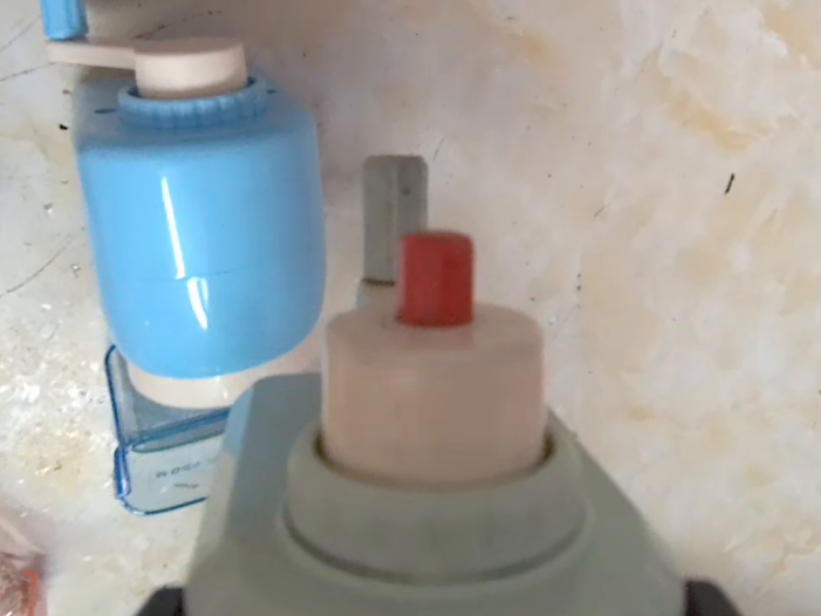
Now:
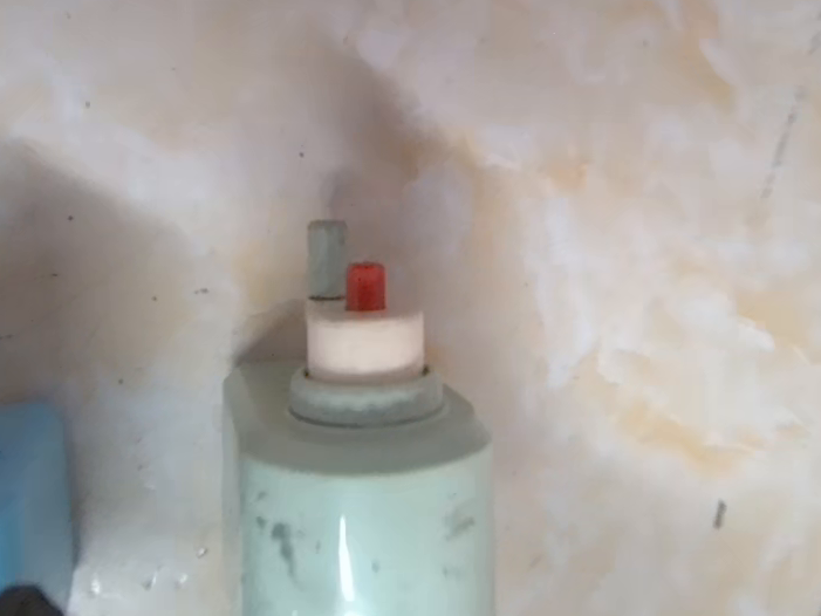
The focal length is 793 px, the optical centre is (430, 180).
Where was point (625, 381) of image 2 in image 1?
[676, 76]
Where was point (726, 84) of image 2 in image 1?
out of view
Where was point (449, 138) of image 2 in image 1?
out of view
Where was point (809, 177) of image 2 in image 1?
out of view
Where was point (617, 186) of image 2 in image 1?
out of view
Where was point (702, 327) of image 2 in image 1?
[737, 35]
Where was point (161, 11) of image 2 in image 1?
out of view
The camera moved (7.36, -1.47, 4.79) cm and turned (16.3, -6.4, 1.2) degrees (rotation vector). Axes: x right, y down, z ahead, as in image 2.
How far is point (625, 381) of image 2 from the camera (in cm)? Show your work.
In image 1: (676, 76)
Lens distortion: small, but non-square pixels can throw off triangulation
Depth by eye ~ 27.1 cm
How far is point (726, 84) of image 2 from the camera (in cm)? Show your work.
In image 1: out of view, so can't triangulate
Depth by eye ~ 28.2 cm
